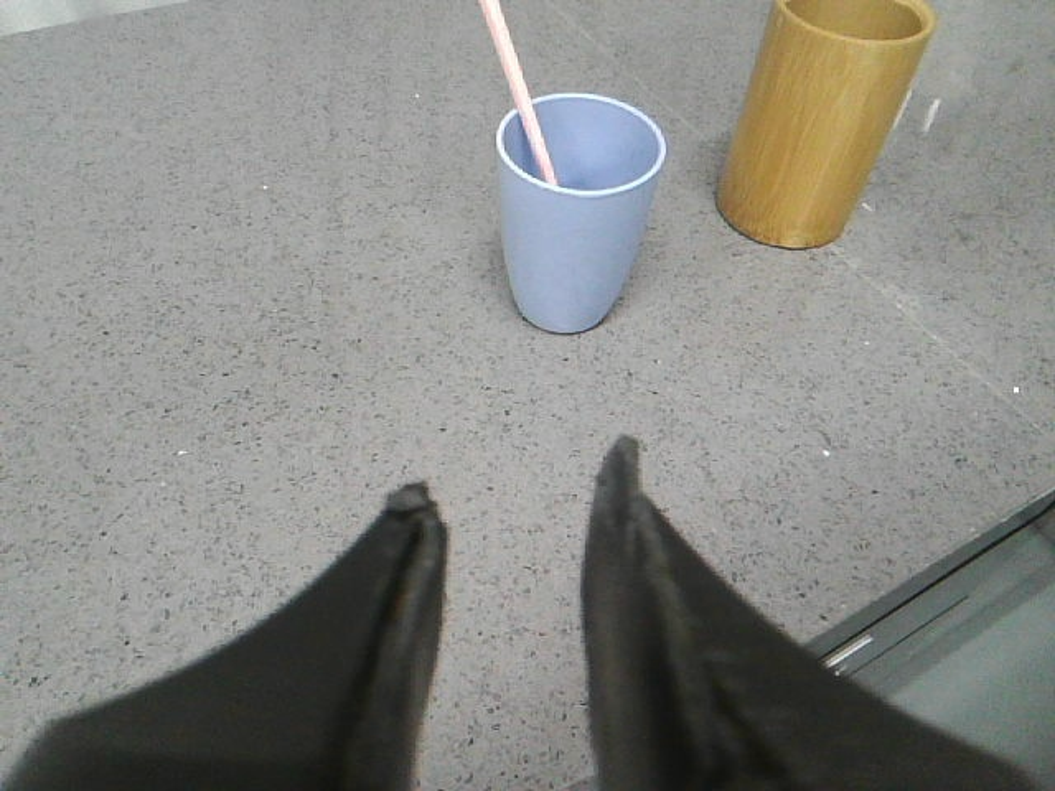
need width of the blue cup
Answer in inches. Just about 2.7 inches.
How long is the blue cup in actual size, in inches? I'd put the blue cup at 4.7 inches.
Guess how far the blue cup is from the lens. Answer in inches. Depth: 14.5 inches.
